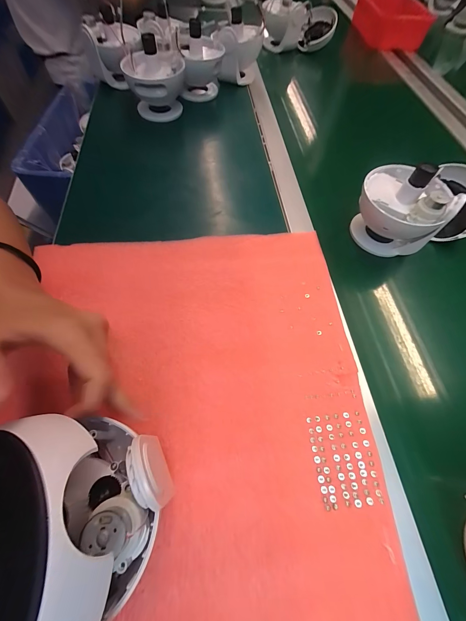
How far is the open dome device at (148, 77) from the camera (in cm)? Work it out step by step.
Endpoints: (152, 33), (152, 122)
Actual span ≈ 18.1 cm
Apparent span = 122 - 33 = 89 px
Focal length ≈ 250 px
Depth = focal length · actual span / apparent span = 250 · 18.1 / 89 = 50.8 cm
